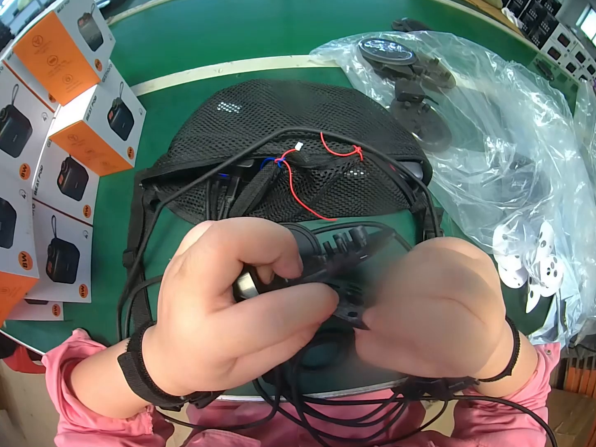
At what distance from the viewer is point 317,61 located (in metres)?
0.31

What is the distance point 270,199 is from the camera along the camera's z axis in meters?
0.23

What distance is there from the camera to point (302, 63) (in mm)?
311

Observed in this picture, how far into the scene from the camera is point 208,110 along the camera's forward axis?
0.23 meters

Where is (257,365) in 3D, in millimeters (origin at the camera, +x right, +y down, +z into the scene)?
(-19, 68, 107)

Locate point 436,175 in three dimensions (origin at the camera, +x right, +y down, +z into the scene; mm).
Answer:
(160, -55, 258)

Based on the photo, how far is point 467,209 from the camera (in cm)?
24.0

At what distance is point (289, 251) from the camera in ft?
0.33

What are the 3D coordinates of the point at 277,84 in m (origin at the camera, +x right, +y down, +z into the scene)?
(-0.020, -0.147, 0.239)

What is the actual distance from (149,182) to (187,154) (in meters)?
0.08

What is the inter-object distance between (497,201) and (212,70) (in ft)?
1.38

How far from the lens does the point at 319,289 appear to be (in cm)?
9.9

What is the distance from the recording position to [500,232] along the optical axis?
244 millimetres

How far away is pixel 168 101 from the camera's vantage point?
30.9 centimetres

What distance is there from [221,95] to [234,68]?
117 millimetres
